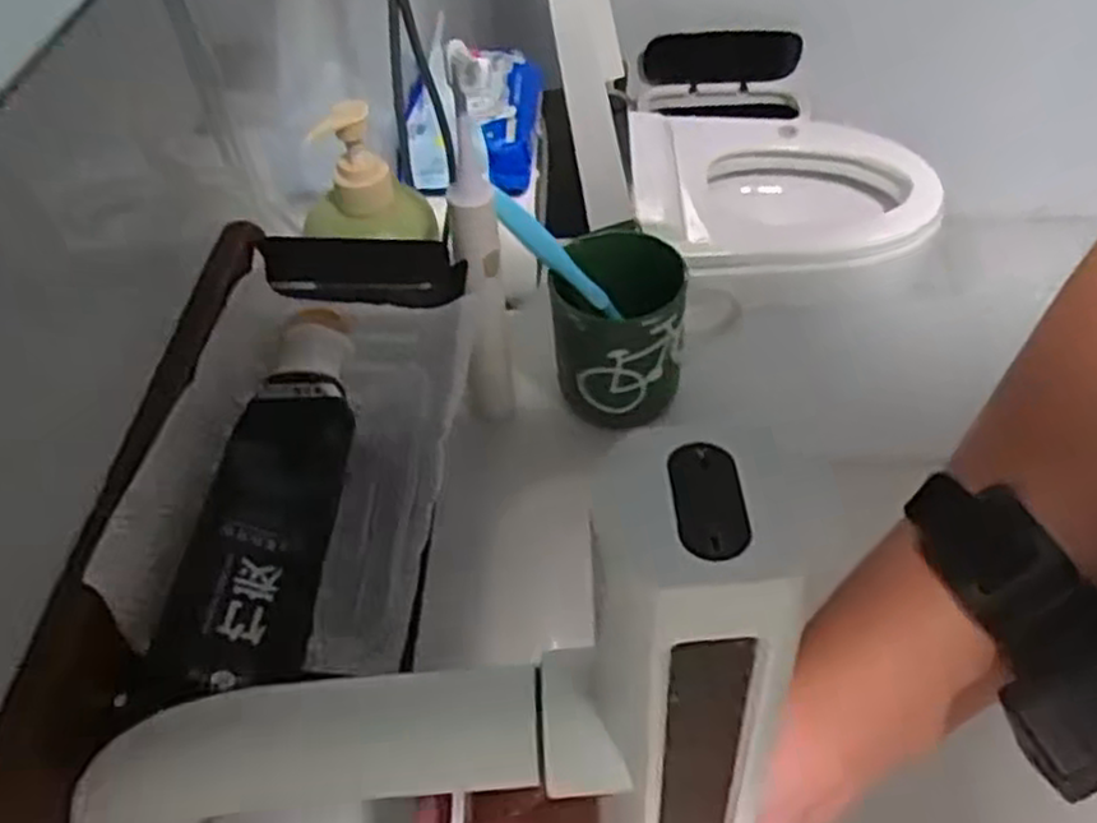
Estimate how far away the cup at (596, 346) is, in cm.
56.4
